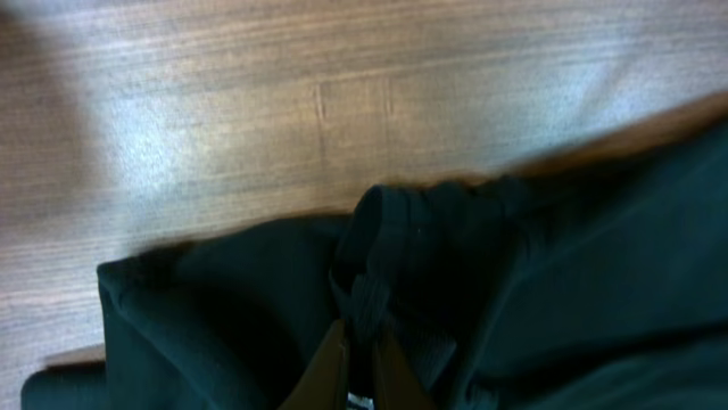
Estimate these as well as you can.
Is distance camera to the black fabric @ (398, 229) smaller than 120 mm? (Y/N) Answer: N
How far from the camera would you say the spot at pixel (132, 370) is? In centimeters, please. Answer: Depth: 18.5 cm.
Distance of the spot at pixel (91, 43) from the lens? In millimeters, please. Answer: Estimated at 165 mm.
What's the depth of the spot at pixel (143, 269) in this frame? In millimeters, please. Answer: Depth: 185 mm.
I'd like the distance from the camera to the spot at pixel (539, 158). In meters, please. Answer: 0.219 m.
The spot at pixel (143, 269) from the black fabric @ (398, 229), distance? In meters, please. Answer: I'd say 0.132 m.
